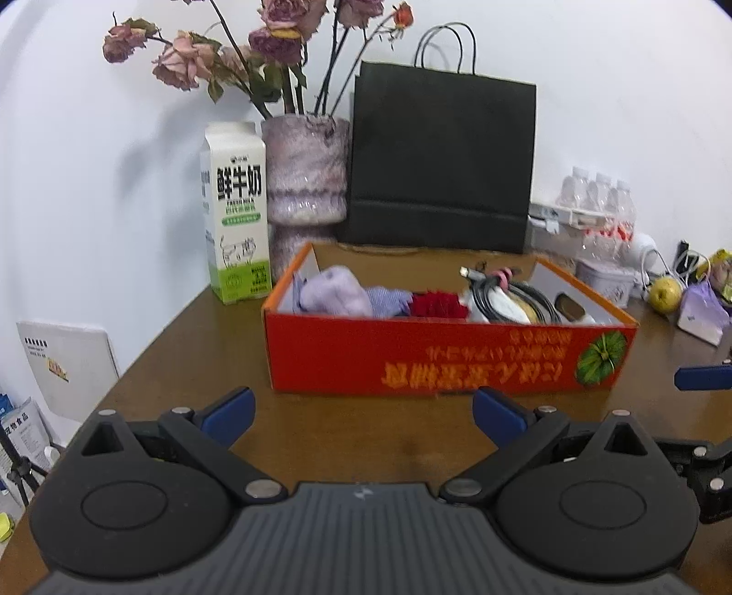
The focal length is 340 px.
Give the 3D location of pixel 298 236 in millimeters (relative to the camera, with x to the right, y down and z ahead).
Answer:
(-89, -93, 448)

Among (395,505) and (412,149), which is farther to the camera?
(412,149)

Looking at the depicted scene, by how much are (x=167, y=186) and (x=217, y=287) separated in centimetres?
26.3

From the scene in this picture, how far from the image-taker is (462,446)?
0.701ft

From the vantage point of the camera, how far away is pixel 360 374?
0.249 meters

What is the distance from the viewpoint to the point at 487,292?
307 mm

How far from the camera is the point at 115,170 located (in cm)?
48.8

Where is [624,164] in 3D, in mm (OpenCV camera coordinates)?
(532, -287, 503)

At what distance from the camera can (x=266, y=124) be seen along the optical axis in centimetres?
38.7

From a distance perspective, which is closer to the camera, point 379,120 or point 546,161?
point 379,120

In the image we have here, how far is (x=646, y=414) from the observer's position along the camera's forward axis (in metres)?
0.225

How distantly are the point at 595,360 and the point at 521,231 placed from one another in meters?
0.247

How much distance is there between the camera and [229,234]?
0.388m

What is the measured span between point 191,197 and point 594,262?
71.6 cm

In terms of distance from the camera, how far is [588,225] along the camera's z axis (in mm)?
411

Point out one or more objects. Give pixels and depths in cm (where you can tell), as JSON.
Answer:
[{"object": "milk carton", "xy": [235, 214], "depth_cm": 38.4}, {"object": "black paper bag", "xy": [438, 160], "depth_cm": 41.6}, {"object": "red cardboard box", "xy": [451, 361], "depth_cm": 24.4}, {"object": "lilac cloth", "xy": [333, 293], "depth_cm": 26.3}, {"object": "coiled grey cable", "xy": [512, 298]}, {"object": "brown wooden table", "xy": [192, 347], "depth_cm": 31.4}]

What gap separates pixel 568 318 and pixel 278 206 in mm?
383

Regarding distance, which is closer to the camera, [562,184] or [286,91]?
[286,91]
